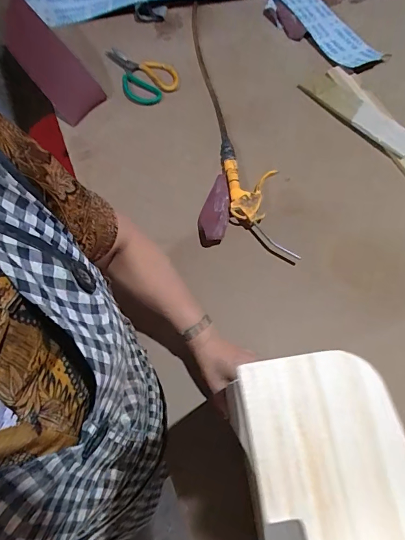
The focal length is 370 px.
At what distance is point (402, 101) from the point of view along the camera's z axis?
0.867m

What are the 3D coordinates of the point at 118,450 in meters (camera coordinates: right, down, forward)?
(-0.070, 0.150, 0.308)

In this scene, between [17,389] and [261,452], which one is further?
[17,389]

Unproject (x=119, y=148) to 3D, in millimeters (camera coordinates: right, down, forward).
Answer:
(-161, -235, 714)

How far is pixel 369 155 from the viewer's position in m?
0.706

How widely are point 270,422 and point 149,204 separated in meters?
0.571

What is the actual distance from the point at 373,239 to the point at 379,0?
0.608m

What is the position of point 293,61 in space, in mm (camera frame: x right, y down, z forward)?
(193, -442, 781)

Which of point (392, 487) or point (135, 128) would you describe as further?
point (135, 128)

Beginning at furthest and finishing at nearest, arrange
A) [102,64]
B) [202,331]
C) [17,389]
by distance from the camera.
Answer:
[102,64] → [202,331] → [17,389]

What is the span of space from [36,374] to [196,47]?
74.3 centimetres

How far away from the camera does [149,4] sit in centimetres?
77.7

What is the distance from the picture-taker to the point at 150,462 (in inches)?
18.06

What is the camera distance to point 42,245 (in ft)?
0.790

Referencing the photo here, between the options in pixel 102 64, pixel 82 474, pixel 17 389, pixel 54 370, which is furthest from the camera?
pixel 102 64

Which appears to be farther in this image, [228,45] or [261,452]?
[228,45]

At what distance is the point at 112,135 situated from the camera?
72.2 centimetres

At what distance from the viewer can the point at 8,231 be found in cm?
22.3

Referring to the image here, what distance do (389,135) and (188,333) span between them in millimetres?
527

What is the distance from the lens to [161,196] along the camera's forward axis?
666 millimetres

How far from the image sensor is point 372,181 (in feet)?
2.231

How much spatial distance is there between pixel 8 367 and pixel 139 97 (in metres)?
0.655

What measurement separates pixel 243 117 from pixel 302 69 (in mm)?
157
